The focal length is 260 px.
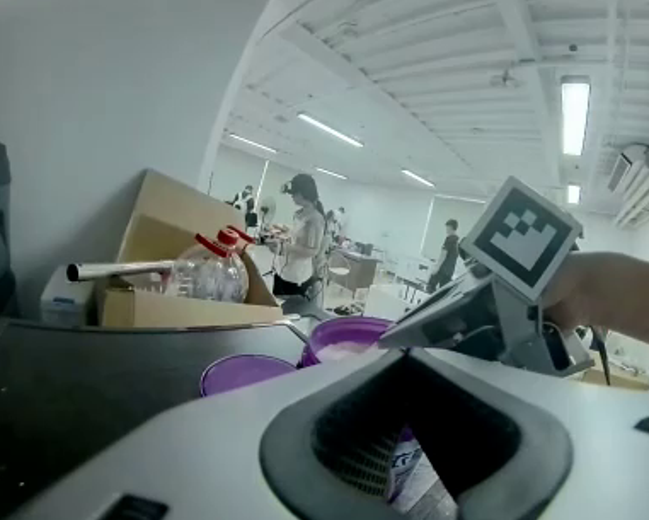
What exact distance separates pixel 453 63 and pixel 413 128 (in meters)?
1.487

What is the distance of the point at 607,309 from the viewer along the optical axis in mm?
119

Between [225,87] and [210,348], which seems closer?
[210,348]

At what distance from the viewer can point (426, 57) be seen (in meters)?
1.663

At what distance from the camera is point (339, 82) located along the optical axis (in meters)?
2.536

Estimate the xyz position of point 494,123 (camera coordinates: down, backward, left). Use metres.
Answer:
(-1.607, -2.296, -1.932)

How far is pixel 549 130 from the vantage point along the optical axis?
160.4 centimetres

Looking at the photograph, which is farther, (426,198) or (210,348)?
(426,198)

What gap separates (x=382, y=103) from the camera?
2557mm

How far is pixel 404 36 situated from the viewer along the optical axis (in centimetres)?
151.1

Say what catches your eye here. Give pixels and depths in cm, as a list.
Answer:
- tub [344, 341]: 32.6 cm

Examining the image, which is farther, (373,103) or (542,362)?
(373,103)

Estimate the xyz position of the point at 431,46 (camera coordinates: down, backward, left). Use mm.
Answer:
(-1710, -1514, -757)

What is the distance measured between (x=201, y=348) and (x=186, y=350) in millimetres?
28

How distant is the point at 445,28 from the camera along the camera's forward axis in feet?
4.119

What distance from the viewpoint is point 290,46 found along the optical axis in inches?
74.16

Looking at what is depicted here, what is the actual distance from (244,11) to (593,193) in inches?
201.30

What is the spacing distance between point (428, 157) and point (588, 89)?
315.5cm
